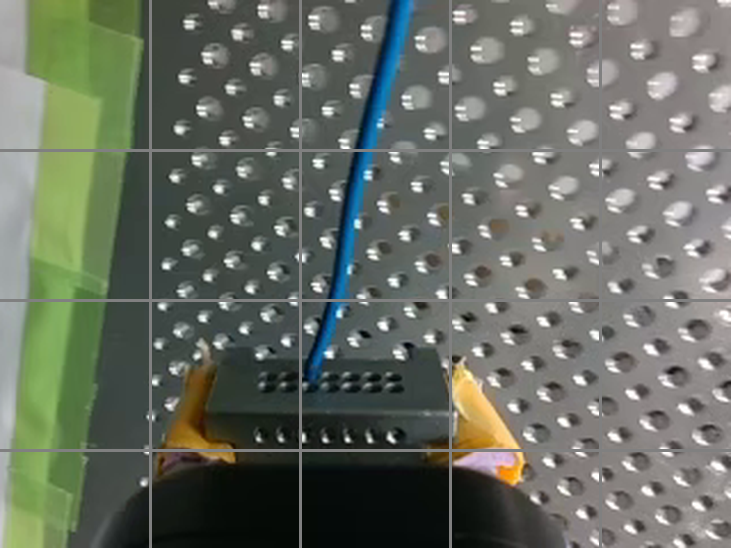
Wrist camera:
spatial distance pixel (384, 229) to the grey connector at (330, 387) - 16.2cm
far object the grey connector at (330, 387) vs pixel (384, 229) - pixel (384, 229)
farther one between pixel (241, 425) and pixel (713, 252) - pixel (713, 252)
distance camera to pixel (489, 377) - 28.6cm
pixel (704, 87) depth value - 23.7cm
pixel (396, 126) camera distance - 26.1cm
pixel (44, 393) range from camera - 33.7cm
